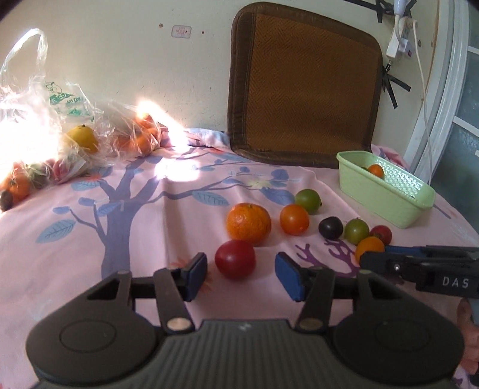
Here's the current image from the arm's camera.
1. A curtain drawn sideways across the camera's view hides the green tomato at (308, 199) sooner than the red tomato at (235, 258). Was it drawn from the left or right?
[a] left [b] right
[b]
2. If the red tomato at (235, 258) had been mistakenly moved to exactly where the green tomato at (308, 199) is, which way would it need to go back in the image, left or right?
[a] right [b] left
[b]
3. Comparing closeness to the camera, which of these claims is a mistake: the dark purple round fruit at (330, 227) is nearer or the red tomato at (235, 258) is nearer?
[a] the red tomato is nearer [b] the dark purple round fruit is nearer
[b]
